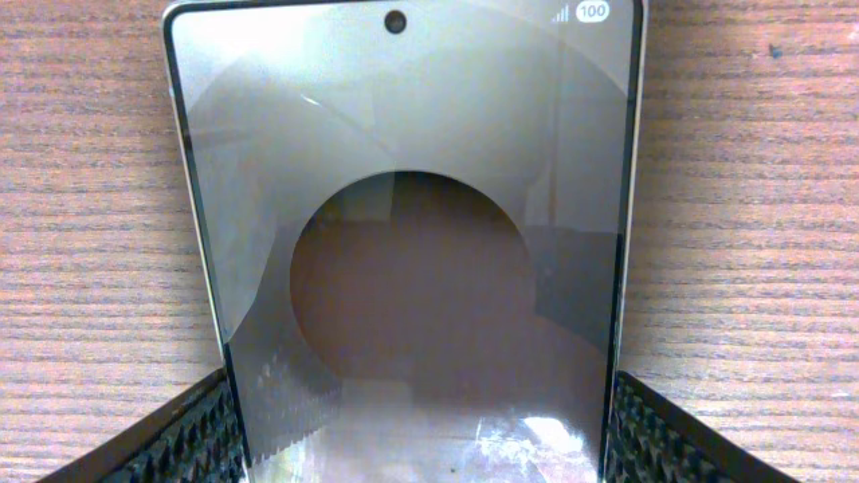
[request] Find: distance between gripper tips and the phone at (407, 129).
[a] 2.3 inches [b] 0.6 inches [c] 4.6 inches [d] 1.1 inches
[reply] a
